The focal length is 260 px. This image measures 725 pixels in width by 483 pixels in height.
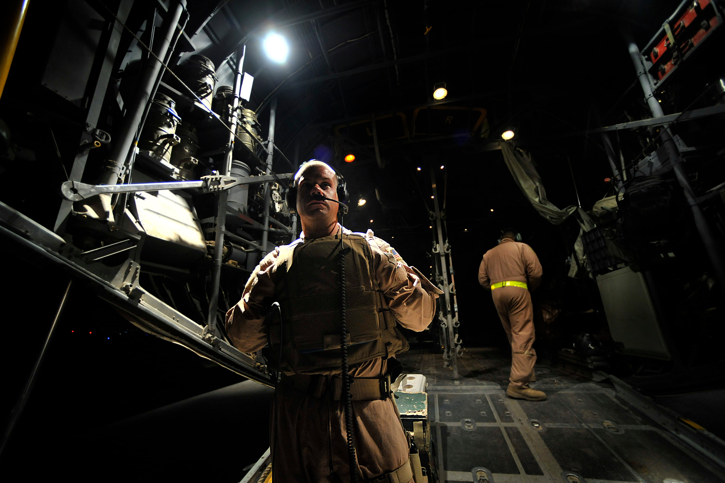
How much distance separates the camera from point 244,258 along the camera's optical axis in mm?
5188

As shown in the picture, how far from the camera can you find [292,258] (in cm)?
140

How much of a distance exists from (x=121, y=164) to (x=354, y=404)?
138 inches

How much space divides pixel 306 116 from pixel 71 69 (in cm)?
528

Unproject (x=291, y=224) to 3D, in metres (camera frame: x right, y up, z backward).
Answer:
(-1.80, 0.44, -6.61)

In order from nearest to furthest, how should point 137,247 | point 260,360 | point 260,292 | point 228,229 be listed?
point 260,292 → point 137,247 → point 260,360 → point 228,229

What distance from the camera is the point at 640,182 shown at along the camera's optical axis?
12.8 ft

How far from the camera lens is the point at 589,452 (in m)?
2.45

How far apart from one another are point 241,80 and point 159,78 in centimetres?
228

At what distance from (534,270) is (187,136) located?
6.38 metres

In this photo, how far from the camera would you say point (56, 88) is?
270cm

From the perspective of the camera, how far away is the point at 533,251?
170 inches

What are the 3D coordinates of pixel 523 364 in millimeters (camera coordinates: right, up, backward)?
(2373, -1810, -3859)

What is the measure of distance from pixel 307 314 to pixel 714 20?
633cm

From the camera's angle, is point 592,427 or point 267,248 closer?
point 592,427

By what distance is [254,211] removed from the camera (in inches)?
236

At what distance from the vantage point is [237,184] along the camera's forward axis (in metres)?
3.67

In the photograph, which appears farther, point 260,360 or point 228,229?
point 228,229

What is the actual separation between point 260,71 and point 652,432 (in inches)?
346

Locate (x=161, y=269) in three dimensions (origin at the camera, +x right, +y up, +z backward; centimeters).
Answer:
(-302, -42, -393)

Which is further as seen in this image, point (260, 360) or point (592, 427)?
point (260, 360)

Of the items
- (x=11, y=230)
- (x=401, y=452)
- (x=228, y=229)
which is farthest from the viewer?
(x=228, y=229)

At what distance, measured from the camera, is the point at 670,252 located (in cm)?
407
